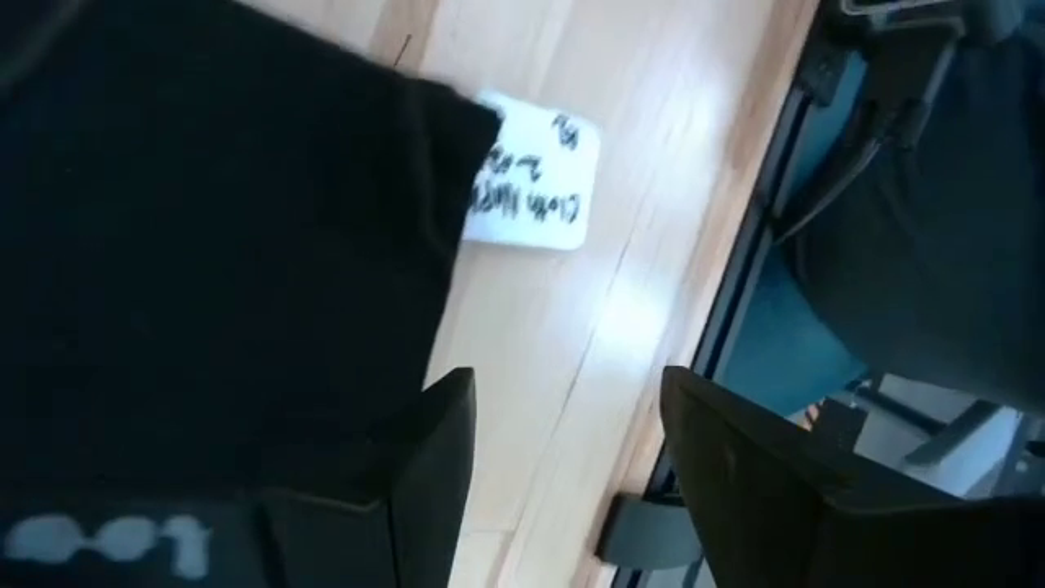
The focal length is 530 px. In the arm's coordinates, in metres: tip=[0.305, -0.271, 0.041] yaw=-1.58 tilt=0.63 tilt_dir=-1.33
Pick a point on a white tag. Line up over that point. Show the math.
White tag: pixel (533, 172)
Going straight down, the gripper lands at: (471, 343)
Error right in the picture ≈ 0.017 m
Error up in the picture ≈ 0.046 m
Picture right, in the arm's axes = (cos(yaw), sin(yaw)) = (cos(-1.58), sin(-1.58)) = (-0.009, -1.000)
Picture up, in the arm's axes = (-sin(yaw), cos(yaw)) = (1.000, -0.009)
Move = error right × picture right + error up × picture up = 0.017 × (-0.009, -1.000) + 0.046 × (1.000, -0.009) = (0.046, -0.017) m
Target = tip + move = (0.305, -0.271) + (0.046, -0.017) = (0.351, -0.288) m
Length of the move = √(0.046² + (-0.017)²) = 0.049 m
Lined up before moving (within 0.02 m)? 0.049 ≥ 0.02, so no
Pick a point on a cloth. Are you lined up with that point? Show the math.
Cloth: pixel (213, 245)
Going straight down, the gripper lands at: (471, 343)
Error right in the picture ≈ -0.058 m
Error up in the picture ≈ 0.031 m
Picture right, in the arm's axes = (cos(yaw), sin(yaw)) = (cos(-1.58), sin(-1.58)) = (-0.009, -1.000)
Picture up, in the arm's axes = (-sin(yaw), cos(yaw)) = (1.000, -0.009)
Move = error right × picture right + error up × picture up = -0.058 × (-0.009, -1.000) + 0.031 × (1.000, -0.009) = (0.032, 0.058) m
Target = tip + move = (0.305, -0.271) + (0.032, 0.058) = (0.337, -0.213) m
Length of the move = √(0.032² + 0.058²) = 0.066 m
Lined up (within 0.02 m)? 0.066 ≥ 0.02, so no
